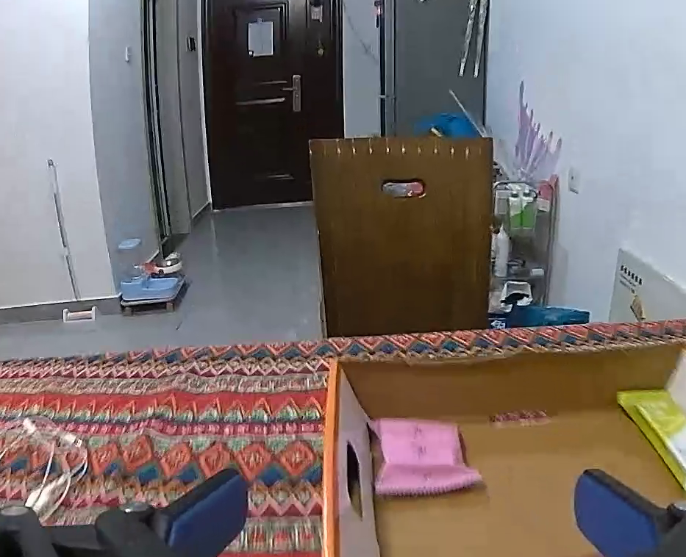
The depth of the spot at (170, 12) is 3.563 metres.
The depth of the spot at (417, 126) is 2.852 metres.
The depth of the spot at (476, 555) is 0.312 metres.
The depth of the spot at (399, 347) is 0.598 metres.
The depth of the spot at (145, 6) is 3.066 metres.
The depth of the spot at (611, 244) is 1.515 metres.
